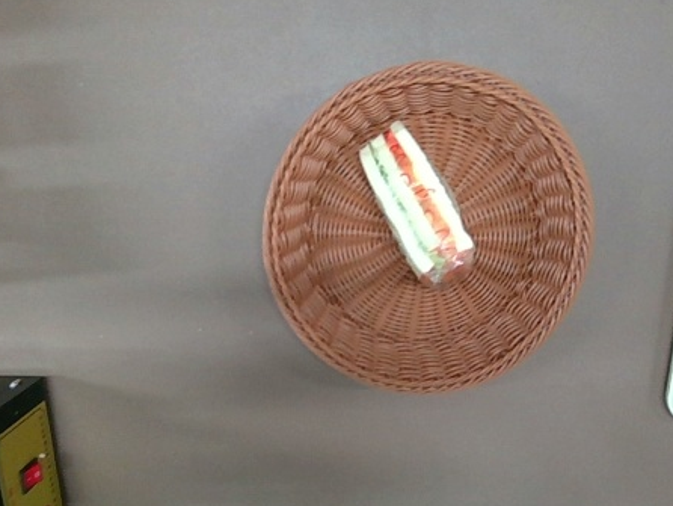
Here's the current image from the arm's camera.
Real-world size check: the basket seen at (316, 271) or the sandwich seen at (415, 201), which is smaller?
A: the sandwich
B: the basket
A
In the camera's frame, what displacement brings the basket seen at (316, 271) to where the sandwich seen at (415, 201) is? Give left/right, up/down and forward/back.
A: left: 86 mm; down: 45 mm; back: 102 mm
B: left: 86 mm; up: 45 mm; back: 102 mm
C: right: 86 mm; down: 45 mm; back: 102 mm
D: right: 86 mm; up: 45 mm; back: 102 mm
D
